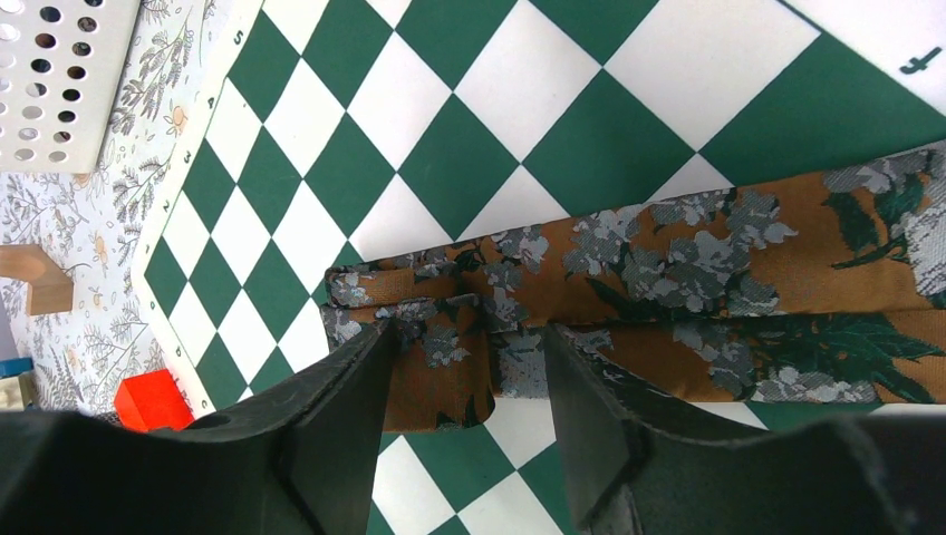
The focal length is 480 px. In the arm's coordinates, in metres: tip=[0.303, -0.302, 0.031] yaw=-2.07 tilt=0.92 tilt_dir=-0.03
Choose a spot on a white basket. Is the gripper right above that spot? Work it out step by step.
White basket: pixel (64, 36)
Spot straight below the gripper: (468, 333)
Error right in the image ≈ -0.247 m
Error up in the image ≈ 0.136 m
Image right, in the arm's axes = (cos(yaw), sin(yaw)) = (cos(-2.07), sin(-2.07)) = (-0.479, -0.878)
Image up, in the arm's axes = (-sin(yaw), cos(yaw)) = (0.878, -0.479)
Move = error right × image right + error up × image up = -0.247 × (-0.479, -0.878) + 0.136 × (0.878, -0.479) = (0.238, 0.152) m
Target = tip + move = (0.303, -0.302) + (0.238, 0.152) = (0.541, -0.150) m
Distance to move = √(0.238² + 0.152²) = 0.282 m
Lined up (within 0.02 m)? 0.282 ≥ 0.02, so no
